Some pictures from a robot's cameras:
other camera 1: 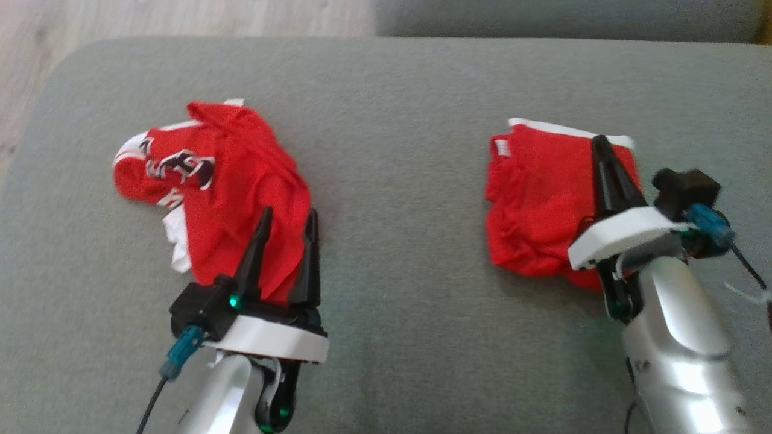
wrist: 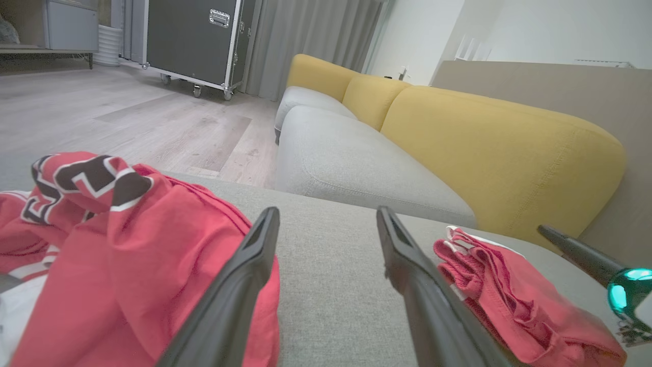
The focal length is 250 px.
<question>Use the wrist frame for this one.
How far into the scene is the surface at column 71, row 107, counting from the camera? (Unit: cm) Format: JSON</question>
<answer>{"result_cm": 128.8}</answer>
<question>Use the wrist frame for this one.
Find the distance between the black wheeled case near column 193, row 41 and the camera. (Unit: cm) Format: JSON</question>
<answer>{"result_cm": 205.0}</answer>
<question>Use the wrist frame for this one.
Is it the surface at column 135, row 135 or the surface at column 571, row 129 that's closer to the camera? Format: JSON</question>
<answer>{"result": "surface at column 571, row 129"}</answer>
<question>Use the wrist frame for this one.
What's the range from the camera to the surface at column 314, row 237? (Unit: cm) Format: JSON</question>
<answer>{"result_cm": 29.8}</answer>
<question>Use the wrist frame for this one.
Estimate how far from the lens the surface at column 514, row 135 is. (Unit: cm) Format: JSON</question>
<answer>{"result_cm": 73.7}</answer>
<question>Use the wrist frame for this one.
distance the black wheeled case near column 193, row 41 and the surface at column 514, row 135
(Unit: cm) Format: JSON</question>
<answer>{"result_cm": 240.9}</answer>
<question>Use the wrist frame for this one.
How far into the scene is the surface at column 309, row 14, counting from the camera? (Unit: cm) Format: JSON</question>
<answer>{"result_cm": 299.6}</answer>
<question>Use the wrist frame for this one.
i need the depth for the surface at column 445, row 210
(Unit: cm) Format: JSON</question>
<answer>{"result_cm": 68.4}</answer>
